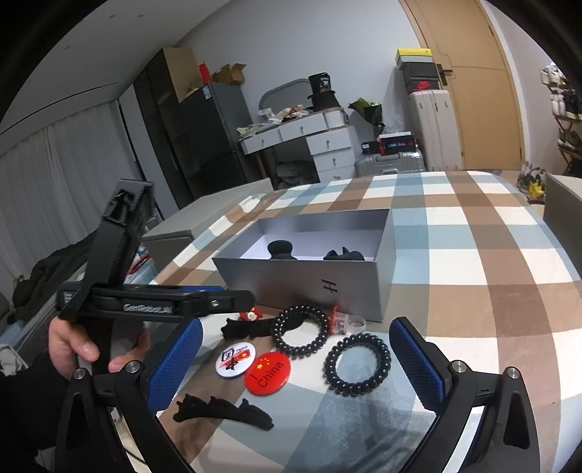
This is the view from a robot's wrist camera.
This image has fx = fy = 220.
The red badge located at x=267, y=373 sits 0.161 meters from the camera.
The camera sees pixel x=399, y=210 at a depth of 0.345 meters.
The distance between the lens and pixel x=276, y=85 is 1.792 meters.
